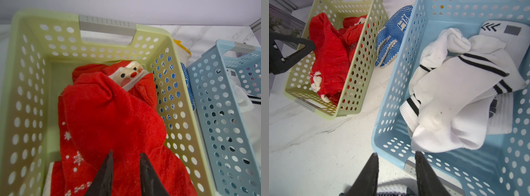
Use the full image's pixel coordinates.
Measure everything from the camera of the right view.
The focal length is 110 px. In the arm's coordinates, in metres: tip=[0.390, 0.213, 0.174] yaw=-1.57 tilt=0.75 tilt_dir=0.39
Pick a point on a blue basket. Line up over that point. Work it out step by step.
Blue basket: at (388, 149)
Where the gripper would land: (416, 140)
Gap right in the picture ≈ -0.042 m
Gap up in the picture ≈ -0.012 m
Picture right, in the arm's axes = (cos(yaw), sin(yaw)) = (cos(-1.57), sin(-1.57)) = (0.001, -1.000)
Picture up, in the arm's axes = (-sin(yaw), cos(yaw)) = (1.000, 0.001)
Move = gap right × picture right + gap up × picture up = -0.042 × (0.001, -1.000) + (-0.012) × (1.000, 0.001) = (-0.012, 0.042) m
Goal = tip + move = (0.390, 0.213) + (-0.012, 0.042) = (0.378, 0.255) m
Distance to move = √((-0.012)² + 0.042²) = 0.044 m
Lined up already (within 0.02 m)? 0.044 ≥ 0.02, so no
